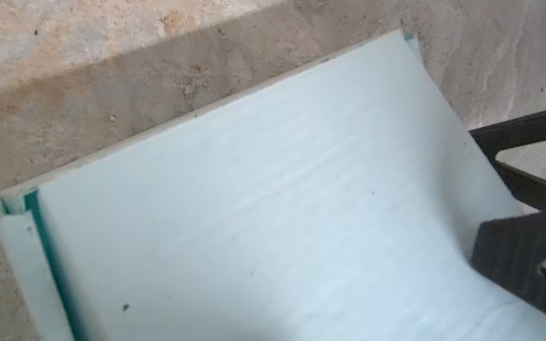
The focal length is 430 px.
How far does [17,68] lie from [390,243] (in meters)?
0.12

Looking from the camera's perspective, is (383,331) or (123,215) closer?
(123,215)

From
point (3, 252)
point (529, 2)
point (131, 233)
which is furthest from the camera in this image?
point (529, 2)

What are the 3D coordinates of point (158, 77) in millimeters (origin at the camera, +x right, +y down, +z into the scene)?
(-43, -32, 150)

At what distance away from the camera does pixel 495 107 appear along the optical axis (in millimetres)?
314

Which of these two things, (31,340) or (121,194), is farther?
(31,340)

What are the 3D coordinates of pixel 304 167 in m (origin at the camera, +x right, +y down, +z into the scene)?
(0.007, -0.001, 0.126)

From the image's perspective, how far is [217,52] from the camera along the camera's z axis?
16.8 centimetres

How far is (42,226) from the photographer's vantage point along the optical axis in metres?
0.09

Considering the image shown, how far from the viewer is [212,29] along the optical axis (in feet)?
0.54

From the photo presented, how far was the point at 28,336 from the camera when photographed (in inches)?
4.73

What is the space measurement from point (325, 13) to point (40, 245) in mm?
166

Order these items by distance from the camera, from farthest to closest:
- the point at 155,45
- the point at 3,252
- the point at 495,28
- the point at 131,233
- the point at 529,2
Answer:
the point at 529,2, the point at 495,28, the point at 155,45, the point at 3,252, the point at 131,233

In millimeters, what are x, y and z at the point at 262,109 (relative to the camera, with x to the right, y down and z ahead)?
(-4, -16, 124)

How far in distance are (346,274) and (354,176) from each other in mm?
28

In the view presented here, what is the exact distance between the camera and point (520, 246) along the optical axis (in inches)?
5.45

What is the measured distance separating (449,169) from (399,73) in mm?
35

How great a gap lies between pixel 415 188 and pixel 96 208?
0.10 metres

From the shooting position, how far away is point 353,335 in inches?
4.58

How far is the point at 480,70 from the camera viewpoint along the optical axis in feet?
0.99

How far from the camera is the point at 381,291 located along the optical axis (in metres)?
0.13

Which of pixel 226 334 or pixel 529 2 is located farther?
pixel 529 2
